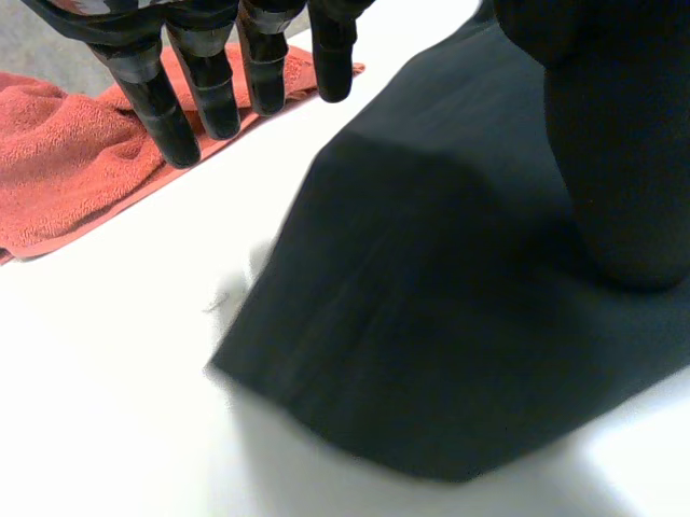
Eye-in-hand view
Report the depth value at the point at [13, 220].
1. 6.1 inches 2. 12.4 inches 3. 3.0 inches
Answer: 2
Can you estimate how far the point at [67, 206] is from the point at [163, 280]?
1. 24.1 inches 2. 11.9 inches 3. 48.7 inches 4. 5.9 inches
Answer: 4
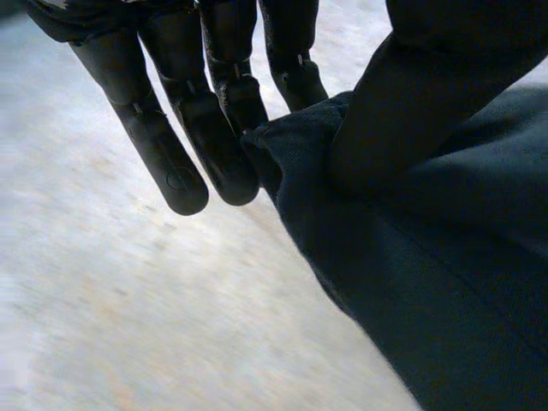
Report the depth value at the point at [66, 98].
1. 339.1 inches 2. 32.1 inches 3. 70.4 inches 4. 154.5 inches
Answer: 2
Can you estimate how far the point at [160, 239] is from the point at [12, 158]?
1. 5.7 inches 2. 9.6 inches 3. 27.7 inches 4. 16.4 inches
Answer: 4
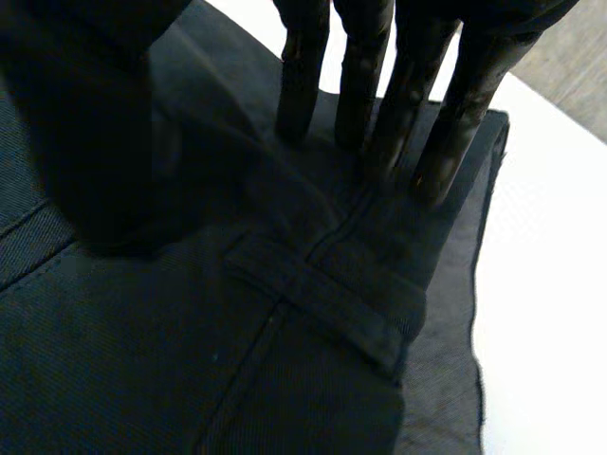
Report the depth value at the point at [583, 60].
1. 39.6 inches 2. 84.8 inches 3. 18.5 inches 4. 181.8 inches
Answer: 3
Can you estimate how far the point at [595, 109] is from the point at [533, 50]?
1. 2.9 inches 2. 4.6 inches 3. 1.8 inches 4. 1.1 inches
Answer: 2
